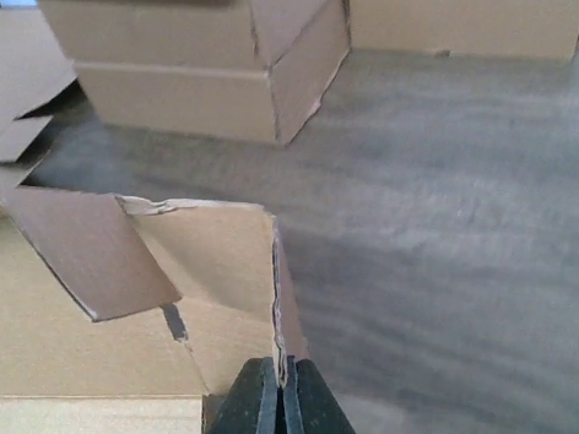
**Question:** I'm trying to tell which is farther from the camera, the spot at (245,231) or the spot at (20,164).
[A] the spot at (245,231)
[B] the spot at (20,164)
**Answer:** [B]

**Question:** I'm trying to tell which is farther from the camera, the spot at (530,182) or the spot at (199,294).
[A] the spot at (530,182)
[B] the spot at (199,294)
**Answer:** [A]

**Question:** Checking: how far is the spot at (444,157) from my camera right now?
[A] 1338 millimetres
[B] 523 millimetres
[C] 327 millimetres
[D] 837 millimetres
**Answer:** [C]

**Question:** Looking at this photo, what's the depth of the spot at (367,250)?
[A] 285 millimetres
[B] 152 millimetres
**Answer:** [A]

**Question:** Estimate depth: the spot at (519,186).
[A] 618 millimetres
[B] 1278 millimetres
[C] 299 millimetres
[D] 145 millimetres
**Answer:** [C]

